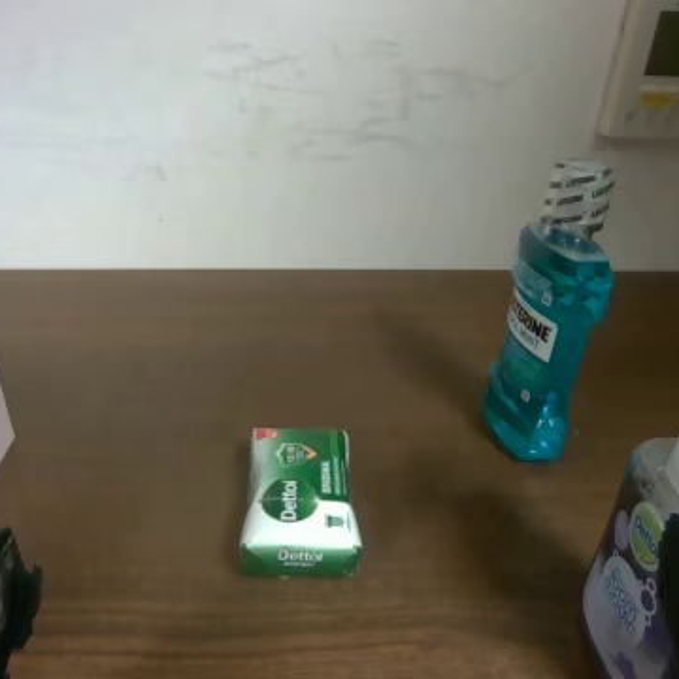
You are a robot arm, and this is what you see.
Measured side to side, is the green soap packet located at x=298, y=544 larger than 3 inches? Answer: no
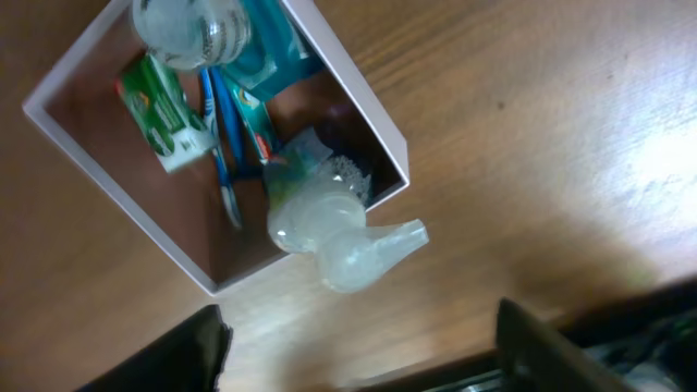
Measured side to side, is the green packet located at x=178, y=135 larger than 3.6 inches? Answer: no
